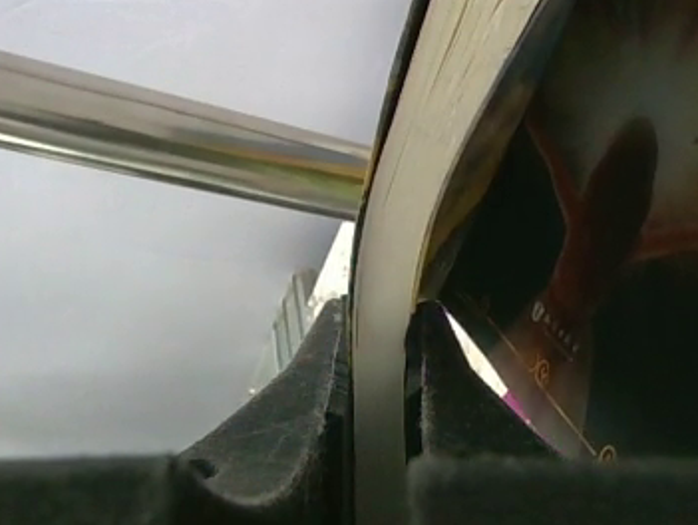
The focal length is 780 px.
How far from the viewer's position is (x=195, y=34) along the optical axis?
547mm

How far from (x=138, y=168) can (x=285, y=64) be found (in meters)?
0.359

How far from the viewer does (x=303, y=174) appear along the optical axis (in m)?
0.238

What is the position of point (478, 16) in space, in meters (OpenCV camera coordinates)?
(0.015, -0.029, 0.089)

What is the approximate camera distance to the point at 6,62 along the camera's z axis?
21.4 cm

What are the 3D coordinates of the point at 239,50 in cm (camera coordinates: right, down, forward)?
(-7.7, -15.1, 55.7)

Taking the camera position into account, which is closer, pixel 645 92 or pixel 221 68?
pixel 645 92

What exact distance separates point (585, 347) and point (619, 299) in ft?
0.049

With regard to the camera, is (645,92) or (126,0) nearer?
(645,92)

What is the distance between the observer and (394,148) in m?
0.097

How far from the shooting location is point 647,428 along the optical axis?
0.147 m

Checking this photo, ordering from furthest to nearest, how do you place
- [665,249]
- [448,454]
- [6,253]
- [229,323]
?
1. [229,323]
2. [6,253]
3. [665,249]
4. [448,454]

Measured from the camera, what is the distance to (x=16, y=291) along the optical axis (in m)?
0.670

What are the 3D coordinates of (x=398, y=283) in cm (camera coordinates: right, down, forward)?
(0.7, 0.3, 10.0)

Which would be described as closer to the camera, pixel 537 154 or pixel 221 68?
pixel 537 154

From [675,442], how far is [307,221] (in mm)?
536

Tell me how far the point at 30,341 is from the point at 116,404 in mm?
109

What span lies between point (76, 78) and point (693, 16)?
162mm

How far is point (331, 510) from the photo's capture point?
0.085 meters

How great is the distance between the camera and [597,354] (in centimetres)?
16.8

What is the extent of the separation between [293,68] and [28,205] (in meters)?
0.231

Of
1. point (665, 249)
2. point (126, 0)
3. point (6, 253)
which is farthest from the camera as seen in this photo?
point (6, 253)

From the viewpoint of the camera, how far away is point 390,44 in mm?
566
